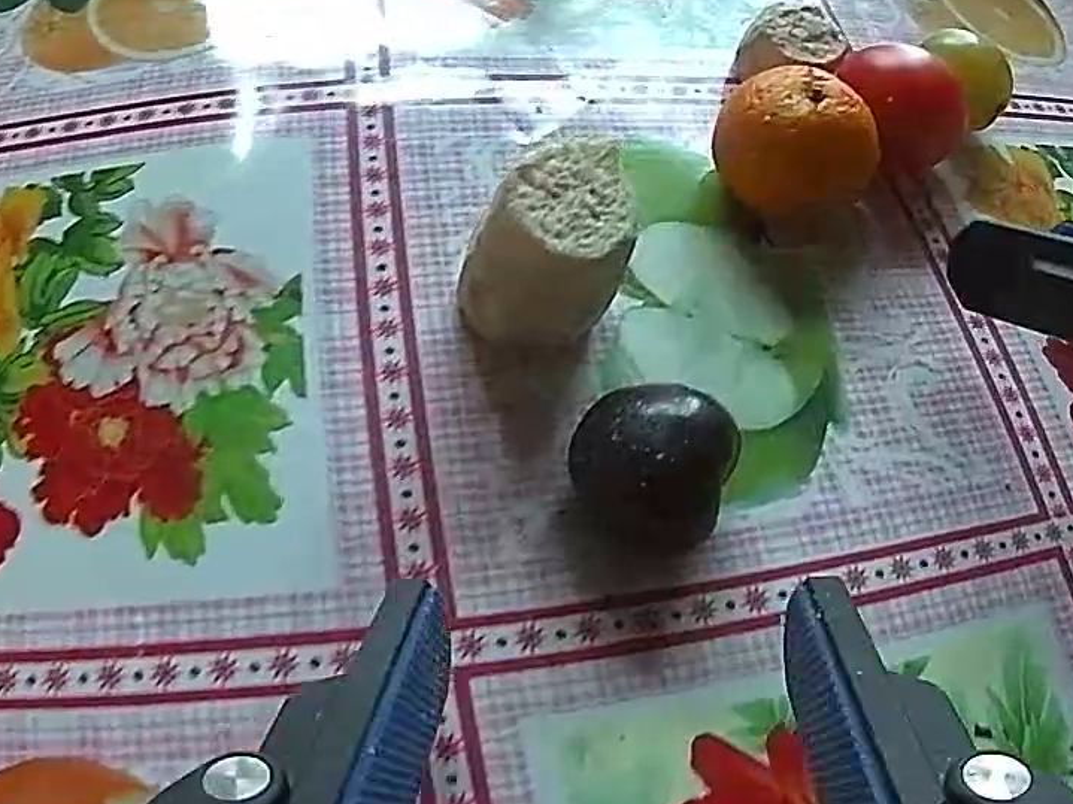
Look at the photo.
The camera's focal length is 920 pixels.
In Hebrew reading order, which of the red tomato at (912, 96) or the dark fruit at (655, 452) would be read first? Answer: the red tomato
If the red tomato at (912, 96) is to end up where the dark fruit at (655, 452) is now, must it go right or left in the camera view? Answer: left
